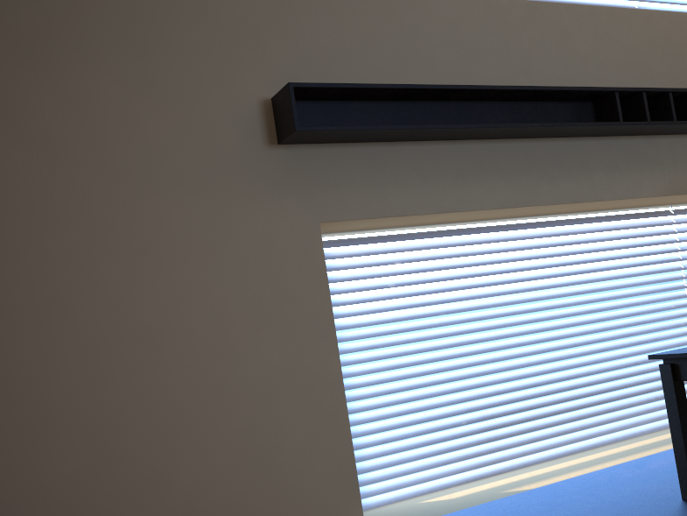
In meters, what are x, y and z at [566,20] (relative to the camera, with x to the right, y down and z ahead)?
(1.26, -1.34, 4.44)

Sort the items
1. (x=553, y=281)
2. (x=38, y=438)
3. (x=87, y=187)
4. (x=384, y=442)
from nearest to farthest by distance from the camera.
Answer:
(x=38, y=438) → (x=87, y=187) → (x=384, y=442) → (x=553, y=281)

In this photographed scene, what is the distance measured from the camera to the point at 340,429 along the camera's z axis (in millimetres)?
3432

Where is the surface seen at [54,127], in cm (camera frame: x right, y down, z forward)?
(-114, -51, 309)

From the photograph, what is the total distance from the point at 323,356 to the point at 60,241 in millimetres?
1206

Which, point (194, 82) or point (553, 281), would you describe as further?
point (553, 281)

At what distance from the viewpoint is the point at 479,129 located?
3799 millimetres

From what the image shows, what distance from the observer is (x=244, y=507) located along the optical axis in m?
3.18

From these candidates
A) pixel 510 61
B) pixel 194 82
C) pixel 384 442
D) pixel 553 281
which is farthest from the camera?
pixel 553 281

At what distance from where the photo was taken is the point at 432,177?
3861mm

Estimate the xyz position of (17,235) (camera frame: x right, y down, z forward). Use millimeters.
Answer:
(-1244, -86, 2959)

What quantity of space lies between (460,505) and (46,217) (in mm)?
2241

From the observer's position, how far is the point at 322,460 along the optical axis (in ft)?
11.1

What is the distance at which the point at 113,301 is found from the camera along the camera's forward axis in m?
3.08

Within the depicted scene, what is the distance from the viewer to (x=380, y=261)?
4.07 m

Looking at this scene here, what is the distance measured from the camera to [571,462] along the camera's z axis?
420cm

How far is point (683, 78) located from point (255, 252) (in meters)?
3.04

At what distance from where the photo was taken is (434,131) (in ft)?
12.2

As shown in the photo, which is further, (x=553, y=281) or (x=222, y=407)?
(x=553, y=281)

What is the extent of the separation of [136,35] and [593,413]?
3238 mm

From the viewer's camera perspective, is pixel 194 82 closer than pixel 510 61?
Yes

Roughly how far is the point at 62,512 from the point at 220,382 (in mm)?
776

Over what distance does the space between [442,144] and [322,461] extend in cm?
166
